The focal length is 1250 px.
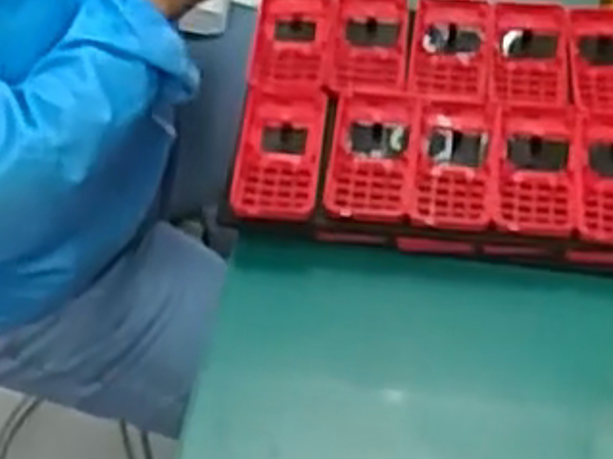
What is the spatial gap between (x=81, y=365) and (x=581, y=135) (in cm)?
51.0

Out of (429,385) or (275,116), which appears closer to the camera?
(429,385)

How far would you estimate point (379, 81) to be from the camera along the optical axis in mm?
1052

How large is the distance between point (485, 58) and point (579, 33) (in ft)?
0.29

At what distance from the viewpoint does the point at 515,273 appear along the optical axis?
96.1cm

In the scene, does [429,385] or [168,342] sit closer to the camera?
[429,385]

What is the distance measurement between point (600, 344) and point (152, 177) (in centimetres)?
44.5

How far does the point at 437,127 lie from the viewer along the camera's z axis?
1.01m

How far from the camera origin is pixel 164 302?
3.977ft

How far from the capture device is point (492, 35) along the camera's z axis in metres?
1.09

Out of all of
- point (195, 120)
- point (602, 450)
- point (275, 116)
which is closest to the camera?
point (602, 450)

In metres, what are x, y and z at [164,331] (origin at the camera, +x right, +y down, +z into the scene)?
(-0.136, 0.098, 1.199)

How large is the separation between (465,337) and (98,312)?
0.43 metres

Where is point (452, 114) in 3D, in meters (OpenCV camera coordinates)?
(0.118, -0.093, 1.010)

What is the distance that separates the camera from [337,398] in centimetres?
90.9

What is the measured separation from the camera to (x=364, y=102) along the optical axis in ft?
3.34

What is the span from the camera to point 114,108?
103.5 centimetres

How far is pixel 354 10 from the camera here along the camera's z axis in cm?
111.6

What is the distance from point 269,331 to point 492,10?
1.183 feet

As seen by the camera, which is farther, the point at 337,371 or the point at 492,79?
the point at 492,79

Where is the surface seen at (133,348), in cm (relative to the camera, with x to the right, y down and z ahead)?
(-16.4, 11.3, 118.5)

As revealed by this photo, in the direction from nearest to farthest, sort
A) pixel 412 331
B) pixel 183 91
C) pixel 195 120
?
pixel 412 331
pixel 183 91
pixel 195 120

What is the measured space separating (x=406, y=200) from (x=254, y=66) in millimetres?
209
